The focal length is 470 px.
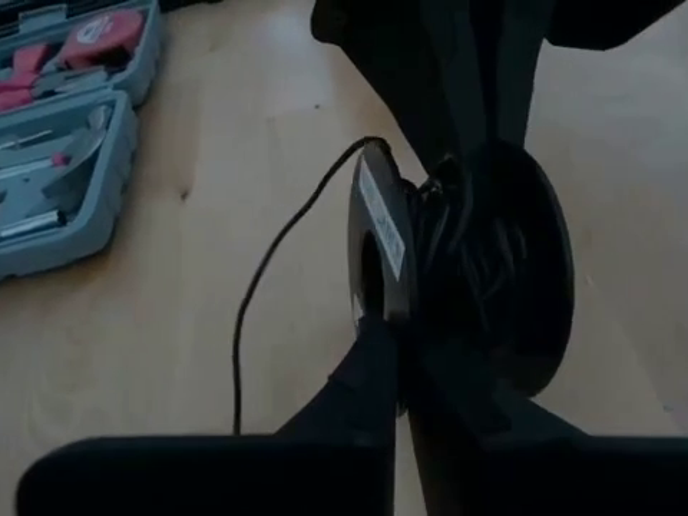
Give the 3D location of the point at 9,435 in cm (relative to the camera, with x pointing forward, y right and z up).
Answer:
(19.3, -13.7, -7.3)

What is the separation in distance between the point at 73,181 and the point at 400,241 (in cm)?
22.2

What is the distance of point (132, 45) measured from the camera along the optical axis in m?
0.33

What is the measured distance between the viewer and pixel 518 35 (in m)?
0.12

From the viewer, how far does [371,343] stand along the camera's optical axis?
0.09 metres

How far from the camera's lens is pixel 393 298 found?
10.7 cm

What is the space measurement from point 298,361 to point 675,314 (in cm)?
14.0

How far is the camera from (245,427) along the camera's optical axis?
0.17 m

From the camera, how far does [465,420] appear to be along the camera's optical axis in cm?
6.3

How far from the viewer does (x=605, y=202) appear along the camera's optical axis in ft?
0.66

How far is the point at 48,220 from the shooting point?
9.12 inches

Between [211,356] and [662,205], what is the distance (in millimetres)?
200

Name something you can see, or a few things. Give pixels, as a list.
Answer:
- cord [260,271]

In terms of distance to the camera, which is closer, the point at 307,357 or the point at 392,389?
the point at 392,389

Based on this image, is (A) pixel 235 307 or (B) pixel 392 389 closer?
(B) pixel 392 389

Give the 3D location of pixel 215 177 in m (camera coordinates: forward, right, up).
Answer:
(0.262, -0.071, 0.045)

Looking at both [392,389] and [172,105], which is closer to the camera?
[392,389]

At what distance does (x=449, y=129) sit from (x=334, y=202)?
0.12 metres
